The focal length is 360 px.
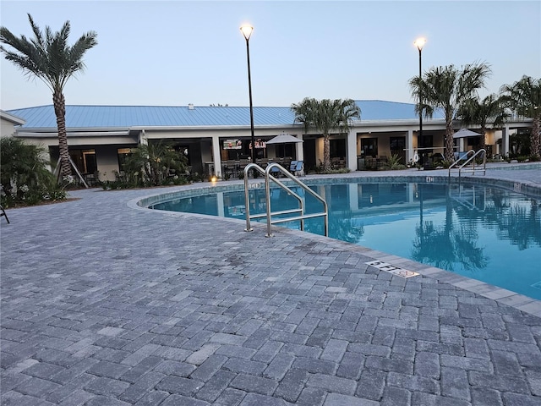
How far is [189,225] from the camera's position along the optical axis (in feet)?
23.5

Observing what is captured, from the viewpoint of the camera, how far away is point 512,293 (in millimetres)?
3064

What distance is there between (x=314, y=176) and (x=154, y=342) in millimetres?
17554

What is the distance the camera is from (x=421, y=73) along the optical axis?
2009 centimetres

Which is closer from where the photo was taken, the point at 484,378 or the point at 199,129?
the point at 484,378

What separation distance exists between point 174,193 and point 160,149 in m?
3.31

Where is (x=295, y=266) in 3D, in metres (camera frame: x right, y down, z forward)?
(0.28, 0.72, 4.11)

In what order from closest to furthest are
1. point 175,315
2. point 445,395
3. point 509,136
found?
point 445,395 < point 175,315 < point 509,136

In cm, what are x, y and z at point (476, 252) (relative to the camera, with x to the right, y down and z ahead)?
(331, 80, 585)

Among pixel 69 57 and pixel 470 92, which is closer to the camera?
pixel 69 57

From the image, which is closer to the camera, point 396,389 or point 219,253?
point 396,389

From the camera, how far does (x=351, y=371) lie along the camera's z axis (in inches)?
81.4

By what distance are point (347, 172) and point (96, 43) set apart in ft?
47.0

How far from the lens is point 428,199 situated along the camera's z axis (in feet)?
38.0

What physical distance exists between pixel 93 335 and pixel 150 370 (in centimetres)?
81

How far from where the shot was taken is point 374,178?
680 inches

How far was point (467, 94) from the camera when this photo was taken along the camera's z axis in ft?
63.7

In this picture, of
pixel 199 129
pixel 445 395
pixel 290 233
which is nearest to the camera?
pixel 445 395

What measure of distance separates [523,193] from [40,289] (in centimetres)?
1228

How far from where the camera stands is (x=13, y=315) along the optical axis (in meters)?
3.23

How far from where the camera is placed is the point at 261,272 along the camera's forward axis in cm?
397

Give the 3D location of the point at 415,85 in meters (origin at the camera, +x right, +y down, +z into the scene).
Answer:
(7.96, -6.43, 19.97)

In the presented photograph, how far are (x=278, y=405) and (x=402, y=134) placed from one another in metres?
26.5
